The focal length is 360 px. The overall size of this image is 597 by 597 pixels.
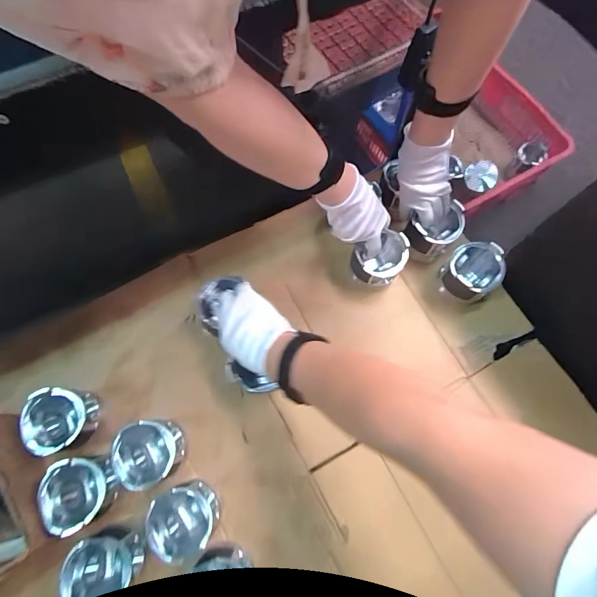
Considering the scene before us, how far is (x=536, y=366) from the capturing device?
575 mm

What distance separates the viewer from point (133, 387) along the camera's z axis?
0.558 meters

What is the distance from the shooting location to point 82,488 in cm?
49.1

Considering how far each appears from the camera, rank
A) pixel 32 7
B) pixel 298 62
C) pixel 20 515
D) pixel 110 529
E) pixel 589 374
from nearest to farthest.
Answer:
1. pixel 32 7
2. pixel 298 62
3. pixel 20 515
4. pixel 110 529
5. pixel 589 374

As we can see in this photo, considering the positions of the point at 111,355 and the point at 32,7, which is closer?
the point at 32,7

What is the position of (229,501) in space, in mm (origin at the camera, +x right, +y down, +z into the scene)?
(-100, 293, 515)

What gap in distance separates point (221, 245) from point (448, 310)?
41.3 cm

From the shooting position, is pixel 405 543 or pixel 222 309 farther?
pixel 405 543

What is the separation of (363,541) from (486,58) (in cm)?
60.3

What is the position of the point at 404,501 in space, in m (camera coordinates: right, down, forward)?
(0.152, 0.290, 0.509)

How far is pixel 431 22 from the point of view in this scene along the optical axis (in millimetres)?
394

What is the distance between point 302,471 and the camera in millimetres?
532

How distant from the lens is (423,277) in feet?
2.084

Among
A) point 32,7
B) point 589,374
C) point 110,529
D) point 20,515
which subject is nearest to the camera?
point 32,7

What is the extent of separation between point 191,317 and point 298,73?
41.8cm

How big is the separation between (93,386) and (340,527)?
427mm

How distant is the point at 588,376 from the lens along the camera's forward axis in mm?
531

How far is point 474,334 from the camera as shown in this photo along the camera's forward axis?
0.599 metres

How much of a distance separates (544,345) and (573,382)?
0.220 ft

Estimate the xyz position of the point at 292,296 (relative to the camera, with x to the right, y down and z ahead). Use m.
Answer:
(-0.010, -0.004, 0.601)

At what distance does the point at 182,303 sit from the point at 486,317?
0.519 meters

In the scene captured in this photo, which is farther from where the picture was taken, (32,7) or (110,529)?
(110,529)

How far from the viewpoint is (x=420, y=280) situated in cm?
63.3
